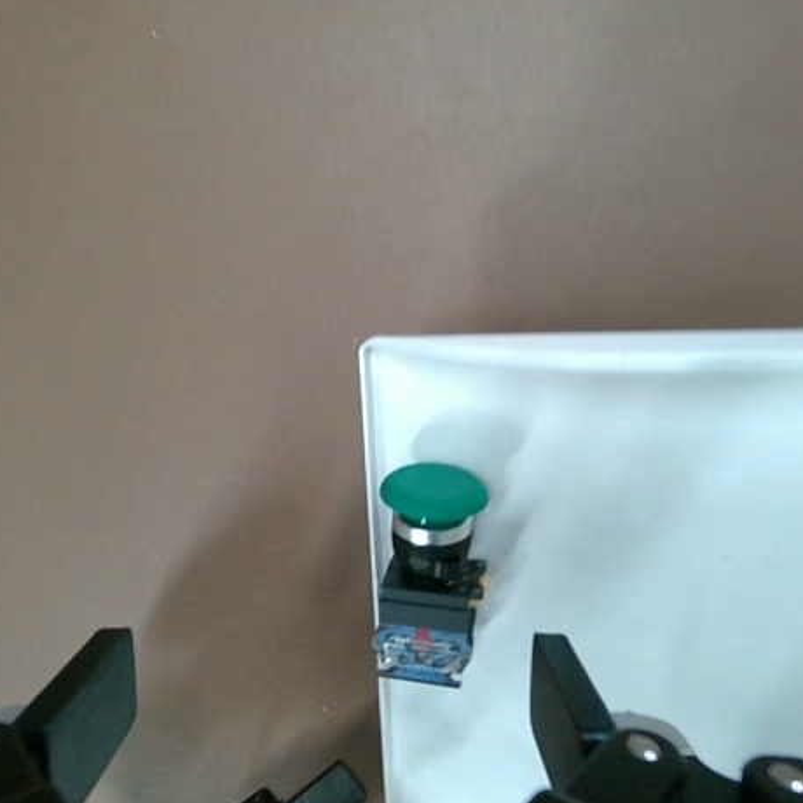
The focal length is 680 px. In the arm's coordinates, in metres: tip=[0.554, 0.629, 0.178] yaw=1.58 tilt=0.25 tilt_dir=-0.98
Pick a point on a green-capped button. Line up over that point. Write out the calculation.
Green-capped button: pixel (435, 496)
Spot straight below the gripper: (395, 524)
Gap right in the picture ≈ 0.013 m
Gap up in the picture ≈ 0.009 m
Picture right, in the arm's axes = (cos(yaw), sin(yaw)) = (cos(1.58), sin(1.58)) = (-0.009, 1.000)
Picture up, in the arm's axes = (-sin(yaw), cos(yaw)) = (-1.000, -0.009)
Move = gap right × picture right + gap up × picture up = 0.013 × (-0.009, 1.000) + 0.009 × (-1.000, -0.009) = (-0.009, 0.013) m
Goal = tip + move = (0.554, 0.629) + (-0.009, 0.013) = (0.545, 0.642) m
Length of the move = √((-0.009)² + 0.013²) = 0.016 m
Lined up to begin with (within 0.02 m)? 0.016 < 0.02, so yes
